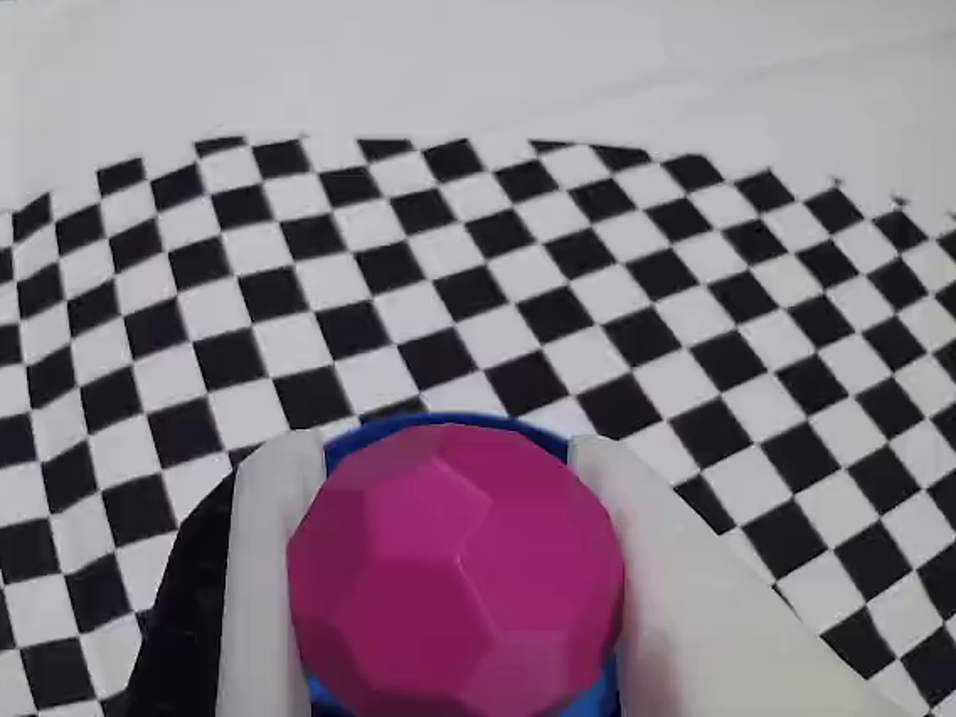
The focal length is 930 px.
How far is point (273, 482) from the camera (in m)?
0.096
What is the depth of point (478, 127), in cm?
35.1
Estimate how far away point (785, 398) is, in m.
0.269
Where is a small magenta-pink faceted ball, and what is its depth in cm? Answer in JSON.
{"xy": [456, 561], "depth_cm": 7.6}
